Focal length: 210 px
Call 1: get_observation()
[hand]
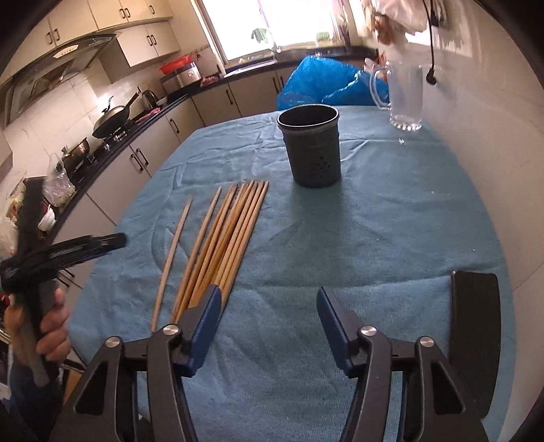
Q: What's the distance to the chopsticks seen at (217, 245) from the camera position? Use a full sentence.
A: The chopsticks seen at (217, 245) appear at a camera distance of 0.26 metres.
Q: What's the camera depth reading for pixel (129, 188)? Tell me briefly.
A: The camera is separated from pixel (129, 188) by 0.97 metres.
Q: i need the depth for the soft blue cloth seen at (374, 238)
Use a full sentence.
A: The range from the camera to the soft blue cloth seen at (374, 238) is 0.21 metres.
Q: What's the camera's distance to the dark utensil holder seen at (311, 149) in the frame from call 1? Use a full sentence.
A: By my estimate, the dark utensil holder seen at (311, 149) in the frame from call 1 is 0.24 metres from the camera.
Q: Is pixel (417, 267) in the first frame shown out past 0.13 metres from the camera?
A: Yep
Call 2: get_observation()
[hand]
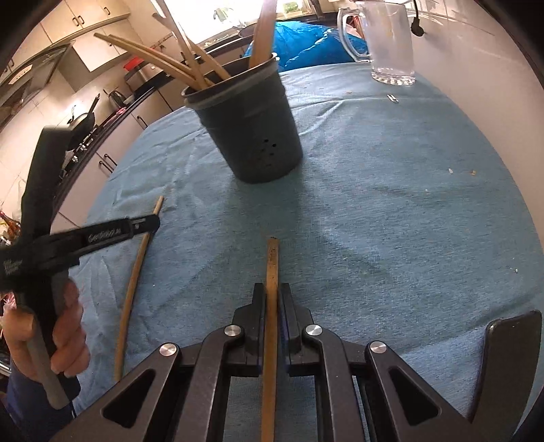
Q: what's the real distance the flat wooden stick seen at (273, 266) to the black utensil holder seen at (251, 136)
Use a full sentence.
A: The segment joining the flat wooden stick seen at (273, 266) and the black utensil holder seen at (251, 136) has a length of 0.09 metres.
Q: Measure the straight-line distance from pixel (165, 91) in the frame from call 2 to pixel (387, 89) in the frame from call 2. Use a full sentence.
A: Taking depth into account, pixel (165, 91) in the frame from call 2 and pixel (387, 89) in the frame from call 2 are 1.59 metres apart.
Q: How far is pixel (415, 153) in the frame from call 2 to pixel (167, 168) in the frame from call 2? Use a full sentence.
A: The segment joining pixel (415, 153) in the frame from call 2 and pixel (167, 168) in the frame from call 2 has a length of 0.31 metres.
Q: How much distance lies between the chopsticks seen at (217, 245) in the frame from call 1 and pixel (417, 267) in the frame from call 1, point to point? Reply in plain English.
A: Straight-line distance, the chopsticks seen at (217, 245) in the frame from call 1 to pixel (417, 267) in the frame from call 1: 0.24 metres.
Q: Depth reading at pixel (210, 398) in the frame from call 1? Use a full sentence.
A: The distance between the lens and pixel (210, 398) in the frame from call 1 is 0.15 metres.
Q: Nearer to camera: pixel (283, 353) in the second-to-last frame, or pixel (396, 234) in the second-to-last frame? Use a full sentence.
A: From the camera's viewpoint, the closer of pixel (283, 353) in the second-to-last frame and pixel (396, 234) in the second-to-last frame is pixel (283, 353) in the second-to-last frame.
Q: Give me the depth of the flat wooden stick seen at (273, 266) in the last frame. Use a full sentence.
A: The distance between the lens and the flat wooden stick seen at (273, 266) in the last frame is 0.13 metres.
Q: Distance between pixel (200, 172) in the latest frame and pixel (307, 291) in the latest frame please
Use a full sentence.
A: The Euclidean distance from pixel (200, 172) in the latest frame to pixel (307, 291) in the latest frame measures 0.19 metres.
